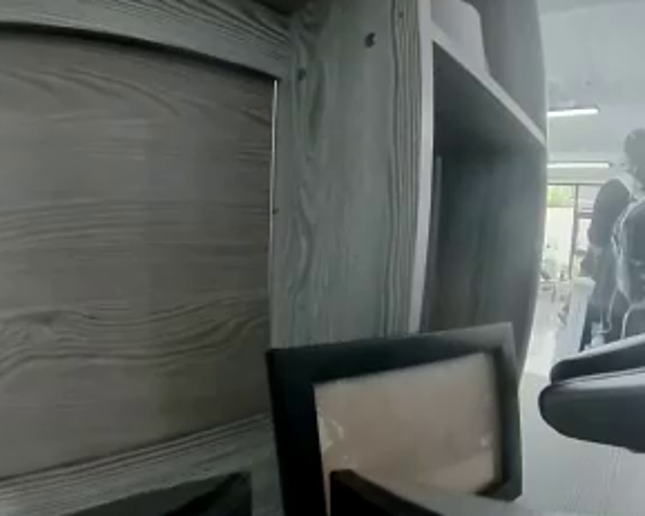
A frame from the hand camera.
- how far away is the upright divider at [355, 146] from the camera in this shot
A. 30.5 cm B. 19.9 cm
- B. 19.9 cm
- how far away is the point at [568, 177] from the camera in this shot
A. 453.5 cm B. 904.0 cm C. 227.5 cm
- A. 453.5 cm
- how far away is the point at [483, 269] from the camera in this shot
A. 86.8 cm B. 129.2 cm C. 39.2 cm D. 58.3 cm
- C. 39.2 cm
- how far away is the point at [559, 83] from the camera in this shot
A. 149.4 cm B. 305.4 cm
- B. 305.4 cm
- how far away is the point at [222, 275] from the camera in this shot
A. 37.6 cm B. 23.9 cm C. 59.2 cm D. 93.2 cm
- B. 23.9 cm
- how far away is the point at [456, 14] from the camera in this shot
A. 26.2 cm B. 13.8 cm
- A. 26.2 cm
